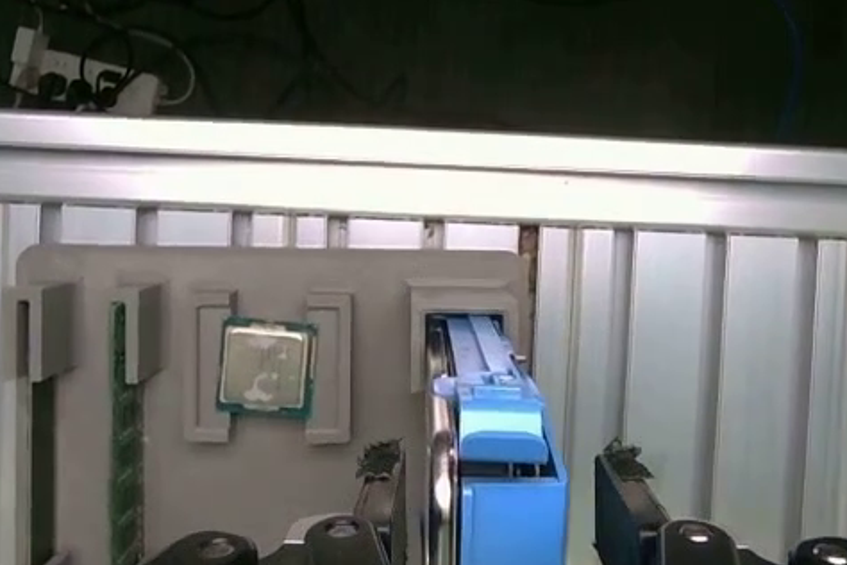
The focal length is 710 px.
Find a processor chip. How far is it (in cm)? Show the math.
Position in the image: (265, 369)
Edge pixels: (262, 412), (269, 321)
Size in pixels = sqrt((269 - 262)^2 + (412 - 321)^2) = 91 px
Actual size: about 3.6 cm
Depth = focal length * actual size / size in pixels = 710 * 3.6 / 91 = 28.1 cm
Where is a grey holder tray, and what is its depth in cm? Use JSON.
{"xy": [351, 283], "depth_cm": 28.5}
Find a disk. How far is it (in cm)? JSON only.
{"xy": [503, 505], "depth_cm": 13.4}
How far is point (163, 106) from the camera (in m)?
1.099
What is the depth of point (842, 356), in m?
0.299
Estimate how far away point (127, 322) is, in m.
0.260
